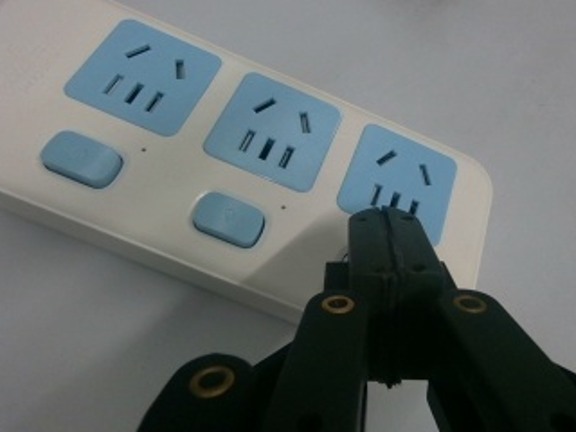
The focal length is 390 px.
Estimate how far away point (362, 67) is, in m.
0.177
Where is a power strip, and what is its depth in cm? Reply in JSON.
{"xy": [148, 143], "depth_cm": 11.0}
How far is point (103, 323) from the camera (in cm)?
11.7
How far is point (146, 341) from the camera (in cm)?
11.8
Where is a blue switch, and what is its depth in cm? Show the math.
Pixel: (225, 218)
Edge pixels: (196, 205), (259, 232)
Size in pixels = sqrt((259 - 196)^2 + (232 - 205)^2) = 69 px
Physical size: about 1.9 cm
Distance from the camera = focal length * physical size / size in pixels = 390 * 1.9 / 69 = 10.7 cm
